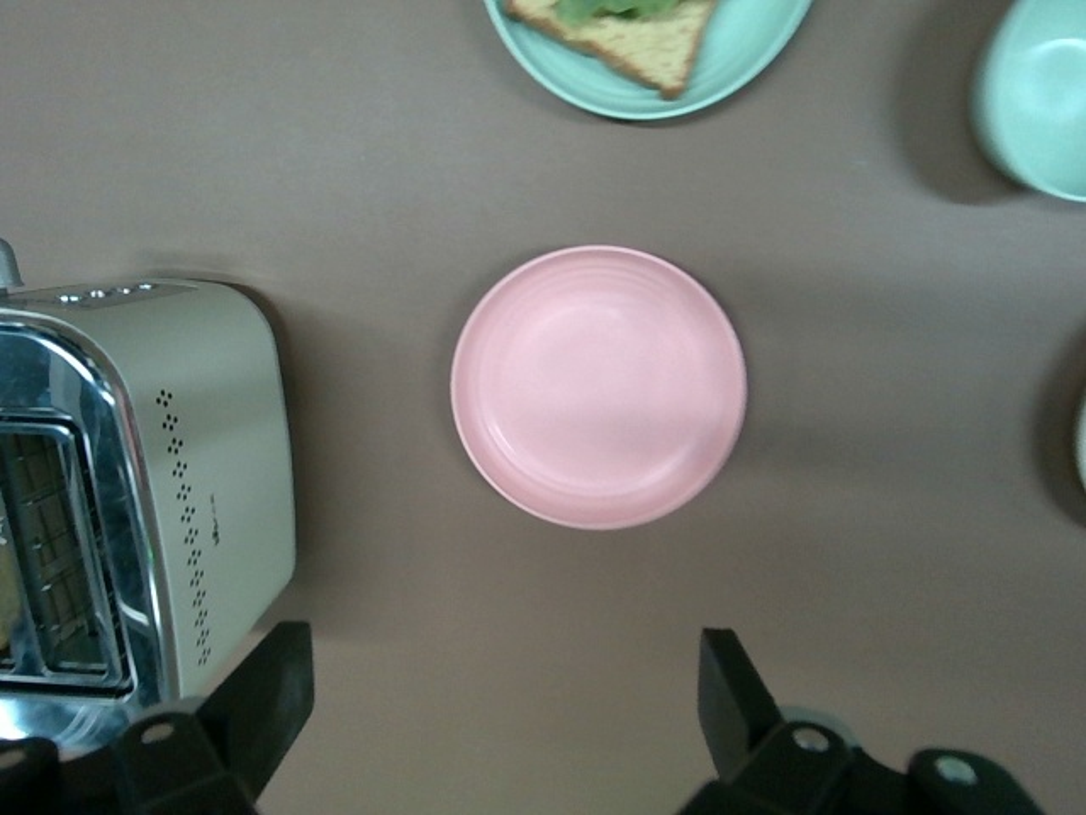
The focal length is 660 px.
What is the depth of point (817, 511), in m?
0.486
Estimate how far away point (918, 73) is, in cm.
40.0
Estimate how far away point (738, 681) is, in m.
0.125
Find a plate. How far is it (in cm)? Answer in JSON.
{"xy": [601, 372], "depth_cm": 46.5}
